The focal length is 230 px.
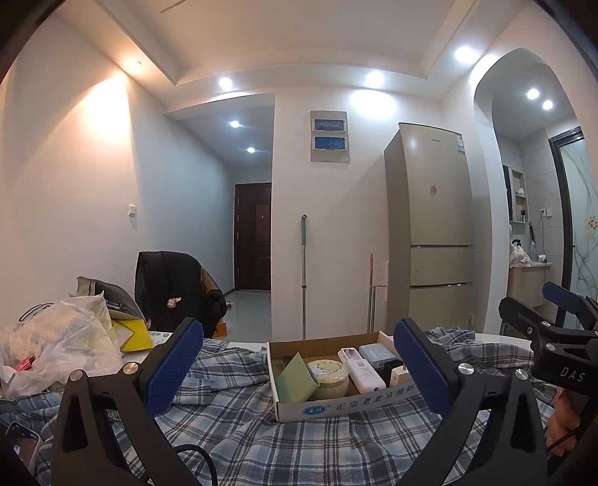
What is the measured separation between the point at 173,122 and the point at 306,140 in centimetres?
165.5

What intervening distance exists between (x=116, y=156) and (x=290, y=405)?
2.079 m

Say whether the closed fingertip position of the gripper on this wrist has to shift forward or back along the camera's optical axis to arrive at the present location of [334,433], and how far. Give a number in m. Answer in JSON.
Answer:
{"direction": "forward", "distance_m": 0.081}

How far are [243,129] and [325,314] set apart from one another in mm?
2475

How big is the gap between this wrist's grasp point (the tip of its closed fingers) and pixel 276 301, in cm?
171.2

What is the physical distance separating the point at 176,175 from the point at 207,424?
2750mm

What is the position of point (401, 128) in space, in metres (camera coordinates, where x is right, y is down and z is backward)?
(0.675, -0.812, -1.236)

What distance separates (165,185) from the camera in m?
2.122

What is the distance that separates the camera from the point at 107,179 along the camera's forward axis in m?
1.268

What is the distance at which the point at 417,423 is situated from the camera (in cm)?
20.6

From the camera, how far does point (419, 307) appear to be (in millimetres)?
1266

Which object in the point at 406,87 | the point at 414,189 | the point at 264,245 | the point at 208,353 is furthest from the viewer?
the point at 264,245

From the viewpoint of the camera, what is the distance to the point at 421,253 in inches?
49.47

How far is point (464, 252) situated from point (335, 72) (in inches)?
70.56

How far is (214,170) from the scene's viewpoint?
345.7 centimetres

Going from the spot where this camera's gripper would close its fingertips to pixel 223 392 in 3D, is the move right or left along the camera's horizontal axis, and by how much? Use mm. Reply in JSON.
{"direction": "left", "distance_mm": 117}

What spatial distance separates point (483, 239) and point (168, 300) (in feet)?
7.667

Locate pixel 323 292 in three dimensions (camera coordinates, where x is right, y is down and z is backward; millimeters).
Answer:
(192, 311, -1768)

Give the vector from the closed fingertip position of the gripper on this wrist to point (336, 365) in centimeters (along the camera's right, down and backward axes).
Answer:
(5.7, 13.4, -18.1)

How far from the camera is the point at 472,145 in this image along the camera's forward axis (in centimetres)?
135.7

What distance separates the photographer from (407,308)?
4.299 feet

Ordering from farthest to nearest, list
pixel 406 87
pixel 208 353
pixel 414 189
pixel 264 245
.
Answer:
1. pixel 264 245
2. pixel 406 87
3. pixel 414 189
4. pixel 208 353

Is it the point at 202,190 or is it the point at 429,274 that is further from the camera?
the point at 202,190

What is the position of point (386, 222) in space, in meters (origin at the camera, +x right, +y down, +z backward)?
(0.701, -0.242, -1.733)

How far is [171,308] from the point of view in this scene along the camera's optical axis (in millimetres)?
1287

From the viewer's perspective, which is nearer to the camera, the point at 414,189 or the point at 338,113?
the point at 414,189

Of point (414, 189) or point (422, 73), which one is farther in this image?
point (422, 73)
